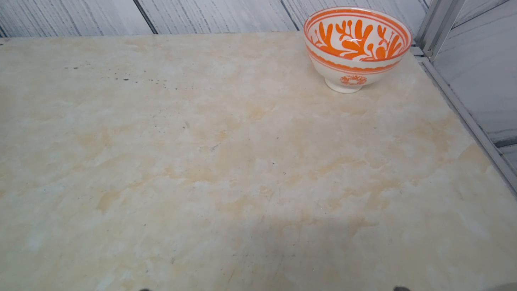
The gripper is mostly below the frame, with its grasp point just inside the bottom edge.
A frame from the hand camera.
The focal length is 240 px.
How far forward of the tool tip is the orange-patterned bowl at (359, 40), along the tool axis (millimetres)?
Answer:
267 millimetres more.
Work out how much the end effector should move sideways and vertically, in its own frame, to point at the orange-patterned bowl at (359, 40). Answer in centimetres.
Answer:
It's 10.6 centimetres to the right and 7.1 centimetres up in the gripper's frame.
